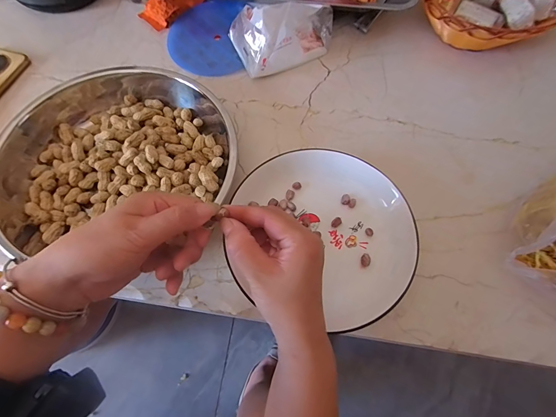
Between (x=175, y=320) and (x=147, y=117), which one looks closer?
(x=147, y=117)

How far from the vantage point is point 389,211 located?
35.9cm

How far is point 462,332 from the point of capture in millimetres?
332

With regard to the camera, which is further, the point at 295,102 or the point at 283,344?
the point at 295,102

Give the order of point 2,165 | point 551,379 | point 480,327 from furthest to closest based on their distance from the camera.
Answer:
point 551,379
point 2,165
point 480,327

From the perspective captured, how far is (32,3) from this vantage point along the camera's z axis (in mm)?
536

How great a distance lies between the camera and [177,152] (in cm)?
40.7

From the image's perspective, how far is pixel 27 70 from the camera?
0.485m

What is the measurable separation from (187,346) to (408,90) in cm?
71.8

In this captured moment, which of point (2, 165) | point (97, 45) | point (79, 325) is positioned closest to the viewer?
point (79, 325)

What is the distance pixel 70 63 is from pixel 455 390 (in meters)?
1.031

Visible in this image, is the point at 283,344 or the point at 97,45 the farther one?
the point at 97,45

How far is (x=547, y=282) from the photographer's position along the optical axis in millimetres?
296

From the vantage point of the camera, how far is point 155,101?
1.450ft

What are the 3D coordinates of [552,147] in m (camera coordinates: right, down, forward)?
(0.376, -0.083, 0.430)

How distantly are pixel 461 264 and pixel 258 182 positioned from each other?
25.1 cm

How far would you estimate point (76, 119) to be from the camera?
42.1 centimetres

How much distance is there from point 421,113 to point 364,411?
0.659 metres

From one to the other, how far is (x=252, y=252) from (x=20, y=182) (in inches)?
13.01

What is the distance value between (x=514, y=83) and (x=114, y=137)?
0.590 meters

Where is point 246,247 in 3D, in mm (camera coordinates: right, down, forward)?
(-24, 29, 240)

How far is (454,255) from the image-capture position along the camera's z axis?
365 mm

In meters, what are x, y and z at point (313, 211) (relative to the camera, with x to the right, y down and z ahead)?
(0.043, 0.004, 0.381)
